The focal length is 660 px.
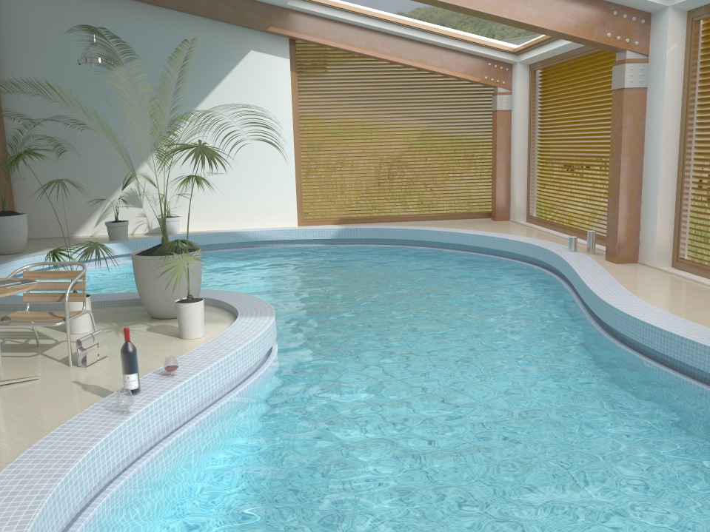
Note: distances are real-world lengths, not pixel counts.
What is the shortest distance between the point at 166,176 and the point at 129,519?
33.6ft

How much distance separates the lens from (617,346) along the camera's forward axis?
19.5 ft

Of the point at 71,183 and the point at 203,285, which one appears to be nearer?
the point at 71,183

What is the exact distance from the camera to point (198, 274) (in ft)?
21.1

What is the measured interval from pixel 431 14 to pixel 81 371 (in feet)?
55.1

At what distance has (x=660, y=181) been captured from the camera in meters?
7.92

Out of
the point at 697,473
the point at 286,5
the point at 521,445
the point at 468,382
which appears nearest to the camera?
the point at 697,473

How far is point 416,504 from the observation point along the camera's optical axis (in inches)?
136

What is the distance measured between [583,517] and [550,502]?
0.19 metres

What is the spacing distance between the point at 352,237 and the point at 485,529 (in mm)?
9403

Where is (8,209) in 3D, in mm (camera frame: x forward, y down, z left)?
(12341, -1056, 6509)

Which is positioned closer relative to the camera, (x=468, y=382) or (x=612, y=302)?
(x=468, y=382)

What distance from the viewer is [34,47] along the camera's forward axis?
1218cm

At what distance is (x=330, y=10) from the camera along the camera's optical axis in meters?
12.0

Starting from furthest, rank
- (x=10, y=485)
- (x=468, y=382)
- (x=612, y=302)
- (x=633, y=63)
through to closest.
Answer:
(x=633, y=63) → (x=612, y=302) → (x=468, y=382) → (x=10, y=485)

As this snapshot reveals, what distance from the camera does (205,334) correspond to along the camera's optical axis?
19.1 ft

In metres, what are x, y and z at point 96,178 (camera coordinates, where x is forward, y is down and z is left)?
(12.71, -1.69, 5.00)

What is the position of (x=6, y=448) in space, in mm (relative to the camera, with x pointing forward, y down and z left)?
(3665, 1024, 1952)

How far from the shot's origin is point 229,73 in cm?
1262

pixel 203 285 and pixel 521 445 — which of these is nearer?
pixel 521 445

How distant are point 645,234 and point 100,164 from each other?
9758mm

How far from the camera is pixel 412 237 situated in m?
12.0

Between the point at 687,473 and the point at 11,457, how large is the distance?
12.2 feet
